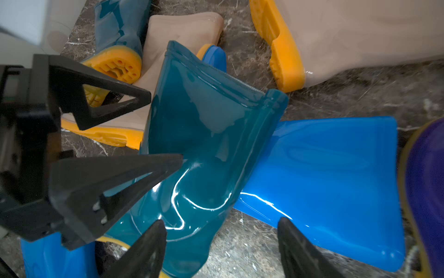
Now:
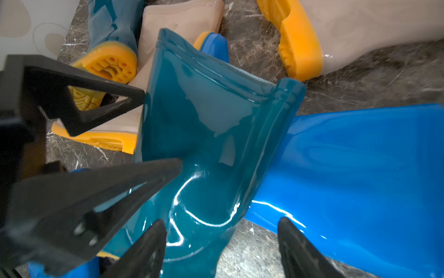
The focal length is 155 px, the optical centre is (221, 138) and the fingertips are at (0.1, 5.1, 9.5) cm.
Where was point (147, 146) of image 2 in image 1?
[153, 141]
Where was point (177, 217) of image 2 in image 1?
[178, 203]
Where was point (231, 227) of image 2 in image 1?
[224, 211]
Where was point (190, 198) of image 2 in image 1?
[189, 187]
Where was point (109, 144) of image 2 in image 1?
[113, 140]
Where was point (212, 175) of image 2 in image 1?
[208, 167]
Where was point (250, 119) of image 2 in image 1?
[243, 121]
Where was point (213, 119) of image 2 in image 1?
[212, 120]
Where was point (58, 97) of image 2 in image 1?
[74, 94]
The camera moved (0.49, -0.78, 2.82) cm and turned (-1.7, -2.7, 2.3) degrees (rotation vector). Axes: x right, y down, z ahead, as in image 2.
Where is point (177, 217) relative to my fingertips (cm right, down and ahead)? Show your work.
Same point in image 1: (178, 203)
Lens distortion: small
Without the rotation = (178, 203) rotated by (1.7, 2.7, -2.3) degrees = (189, 198)
Disparity in y = 198 - 217 = -19 px
Pixels from centre = 198 - 138 = 60 px
Depth = (focal length * move down - pixels from centre * move ahead) / disparity = (155 * (-0.78) - 60 * 2.82) / (-19) = (-120.9 - 169.2) / (-19) = -290.1 / (-19) = 15.3 cm
Right of the camera ≈ -4.3 cm
Down from the camera ≈ 7.3 cm
Offset = (right, down, depth) - fingertips = (-4.3, 7.3, 15.3) - (0.1, 5.1, 9.5) = (-4.4, 2.2, 5.8) cm
Between the fingers? no
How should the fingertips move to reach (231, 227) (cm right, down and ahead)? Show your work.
Same point in image 1: (224, 211)
Lens distortion: small
Without the rotation = (224, 211) rotated by (1.7, 2.7, -2.3) degrees = (234, 205)
Disparity in y = 205 - 227 = -22 px
Pixels from centre = 205 - 138 = 67 px
Depth = (focal length * move down - pixels from centre * move ahead) / disparity = (155 * (-0.78) - 67 * 2.82) / (-22) = (-120.9 - 188.94) / (-22) = -309.84 / (-22) = 14.1 cm
Right of the camera ≈ 0.9 cm
Down from the camera ≈ 7.6 cm
Offset = (right, down, depth) - fingertips = (0.9, 7.6, 14.1) - (0.1, 5.1, 9.5) = (0.8, 2.5, 4.6) cm
Between the fingers? no
